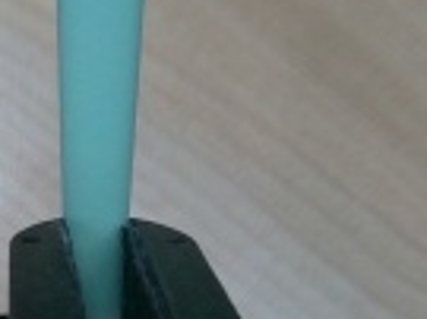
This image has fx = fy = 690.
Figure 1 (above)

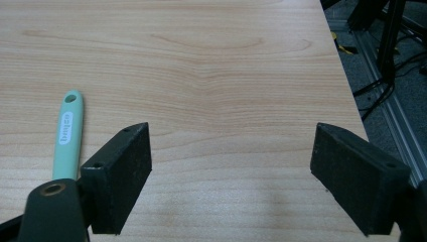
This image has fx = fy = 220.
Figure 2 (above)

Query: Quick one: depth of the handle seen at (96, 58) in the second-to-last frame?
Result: 88 mm.
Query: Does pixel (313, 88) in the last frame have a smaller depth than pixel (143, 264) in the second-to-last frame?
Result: No.
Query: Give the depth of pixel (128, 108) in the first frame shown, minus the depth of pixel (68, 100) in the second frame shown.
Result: -61 mm.
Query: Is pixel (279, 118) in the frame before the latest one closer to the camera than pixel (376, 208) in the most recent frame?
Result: No.
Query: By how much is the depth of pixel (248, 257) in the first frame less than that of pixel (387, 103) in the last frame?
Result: 851 mm.
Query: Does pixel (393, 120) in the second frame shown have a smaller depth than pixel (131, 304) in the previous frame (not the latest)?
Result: No.
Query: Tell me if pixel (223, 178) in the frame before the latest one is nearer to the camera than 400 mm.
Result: Yes.
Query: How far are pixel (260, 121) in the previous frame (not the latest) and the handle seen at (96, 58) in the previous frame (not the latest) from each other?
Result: 117 mm.
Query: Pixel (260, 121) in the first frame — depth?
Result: 202 mm.
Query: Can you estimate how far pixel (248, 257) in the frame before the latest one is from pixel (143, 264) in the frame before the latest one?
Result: 99 mm.
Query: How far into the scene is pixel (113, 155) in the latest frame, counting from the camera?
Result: 67 mm.
